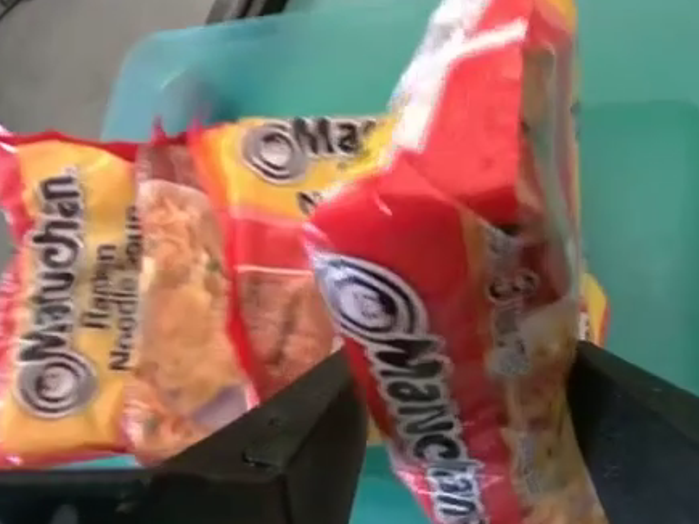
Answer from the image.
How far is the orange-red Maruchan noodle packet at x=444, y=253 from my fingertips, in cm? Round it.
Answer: 5 cm.
